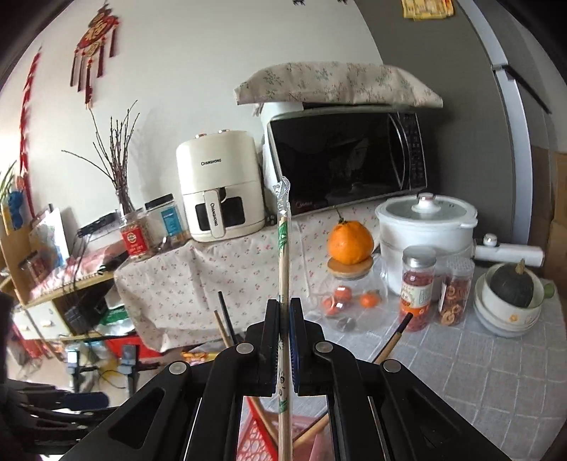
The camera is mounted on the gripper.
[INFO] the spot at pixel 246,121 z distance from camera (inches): 28.4
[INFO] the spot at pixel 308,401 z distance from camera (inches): 10.2
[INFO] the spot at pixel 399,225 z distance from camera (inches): 13.9
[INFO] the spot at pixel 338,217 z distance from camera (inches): 22.8
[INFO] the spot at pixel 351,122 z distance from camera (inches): 18.2
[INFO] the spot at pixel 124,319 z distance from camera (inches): 21.8
